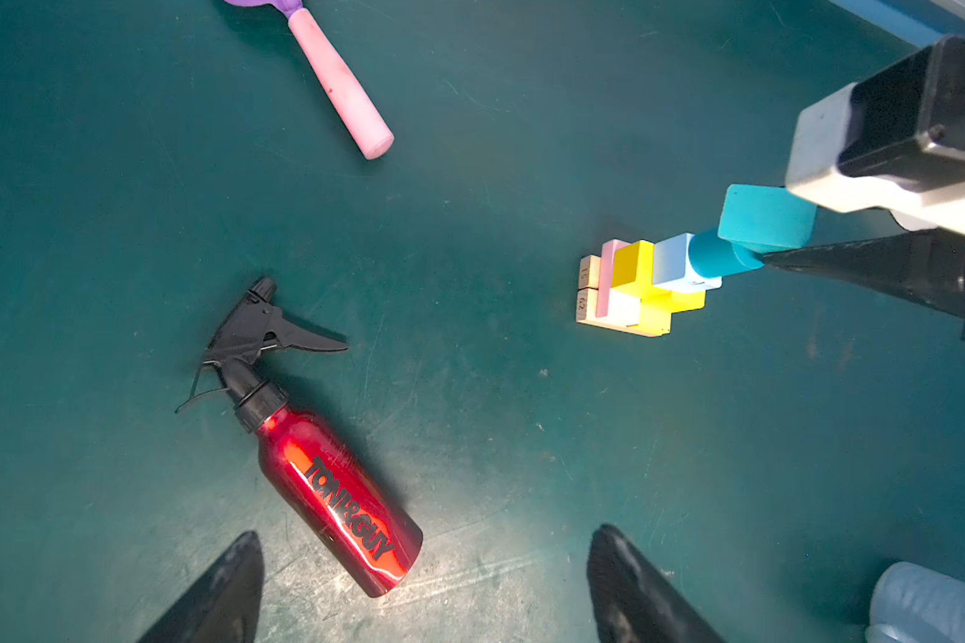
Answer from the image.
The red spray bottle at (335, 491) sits 16.5 cm from the gripper's fingertips.
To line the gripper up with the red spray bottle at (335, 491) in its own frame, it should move 5.0 cm left and 10.9 cm down.
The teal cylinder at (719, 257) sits 25.9 cm from the gripper's fingertips.
